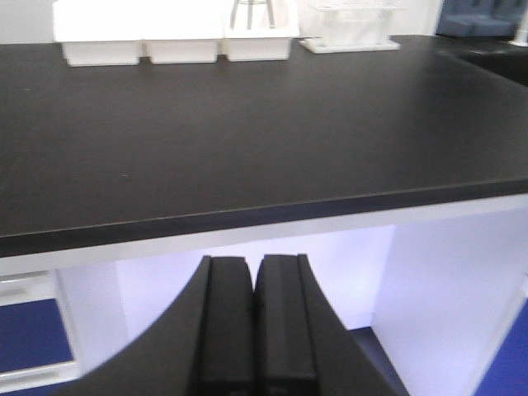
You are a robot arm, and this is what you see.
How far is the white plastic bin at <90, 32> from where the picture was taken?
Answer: About 30.8 in from the camera.
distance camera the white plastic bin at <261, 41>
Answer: I'd say 34.2 in.
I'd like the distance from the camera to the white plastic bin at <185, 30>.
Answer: Somewhere near 32.3 in.
